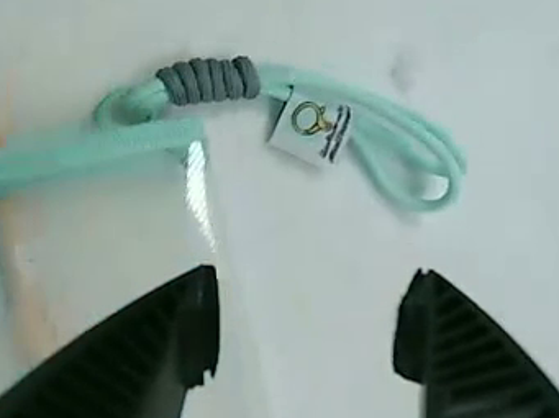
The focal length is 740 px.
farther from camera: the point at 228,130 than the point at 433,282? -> yes
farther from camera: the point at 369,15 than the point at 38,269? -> yes
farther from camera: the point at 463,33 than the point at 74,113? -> yes
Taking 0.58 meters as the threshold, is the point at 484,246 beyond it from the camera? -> no
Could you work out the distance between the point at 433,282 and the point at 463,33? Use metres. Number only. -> 0.226
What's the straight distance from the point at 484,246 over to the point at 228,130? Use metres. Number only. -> 0.117
